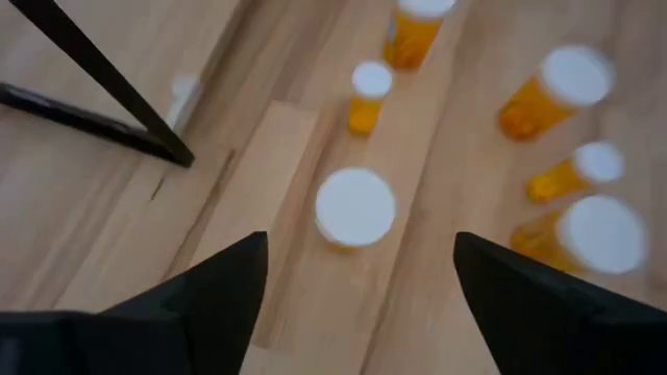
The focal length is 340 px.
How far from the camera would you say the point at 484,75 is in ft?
0.975

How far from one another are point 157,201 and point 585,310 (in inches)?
10.29

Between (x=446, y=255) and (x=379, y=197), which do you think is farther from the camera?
(x=446, y=255)

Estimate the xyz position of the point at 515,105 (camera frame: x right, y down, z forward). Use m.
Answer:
(0.142, -0.068, 0.266)

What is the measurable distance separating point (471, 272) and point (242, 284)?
0.206ft

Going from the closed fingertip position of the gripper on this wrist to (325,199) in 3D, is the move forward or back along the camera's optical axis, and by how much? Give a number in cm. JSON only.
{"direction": "forward", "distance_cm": 8.7}

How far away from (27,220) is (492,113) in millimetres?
370

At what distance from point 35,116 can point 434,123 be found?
1.038 ft

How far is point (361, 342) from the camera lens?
234 millimetres

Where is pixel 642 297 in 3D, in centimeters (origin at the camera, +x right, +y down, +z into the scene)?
(23.3, 8.1, 25.3)

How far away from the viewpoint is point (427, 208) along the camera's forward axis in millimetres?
262

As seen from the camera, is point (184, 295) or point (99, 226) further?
point (99, 226)

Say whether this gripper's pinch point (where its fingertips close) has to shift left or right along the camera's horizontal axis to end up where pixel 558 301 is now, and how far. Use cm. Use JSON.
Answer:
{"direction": "right", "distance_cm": 3.3}

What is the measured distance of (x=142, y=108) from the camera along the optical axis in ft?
0.615

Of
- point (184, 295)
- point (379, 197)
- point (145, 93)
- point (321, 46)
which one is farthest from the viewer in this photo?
point (321, 46)

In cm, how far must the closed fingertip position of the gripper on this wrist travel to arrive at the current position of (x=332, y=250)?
14.2

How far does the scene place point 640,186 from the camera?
278 millimetres

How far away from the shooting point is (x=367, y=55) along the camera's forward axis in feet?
0.968

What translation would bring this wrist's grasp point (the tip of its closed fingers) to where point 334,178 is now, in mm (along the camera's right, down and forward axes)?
(-11, -26, 91)

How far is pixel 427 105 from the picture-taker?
28.6 cm

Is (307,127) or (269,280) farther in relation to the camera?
(307,127)

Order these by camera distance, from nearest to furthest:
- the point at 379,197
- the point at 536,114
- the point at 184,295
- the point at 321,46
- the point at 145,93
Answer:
the point at 184,295 < the point at 379,197 < the point at 145,93 < the point at 536,114 < the point at 321,46

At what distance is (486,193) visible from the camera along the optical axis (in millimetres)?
268

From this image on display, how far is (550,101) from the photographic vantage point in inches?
9.17

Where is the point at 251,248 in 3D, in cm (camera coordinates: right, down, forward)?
(-2.2, 1.5, 9.0)

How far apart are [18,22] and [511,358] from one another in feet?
1.128

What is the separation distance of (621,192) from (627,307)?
0.281 meters
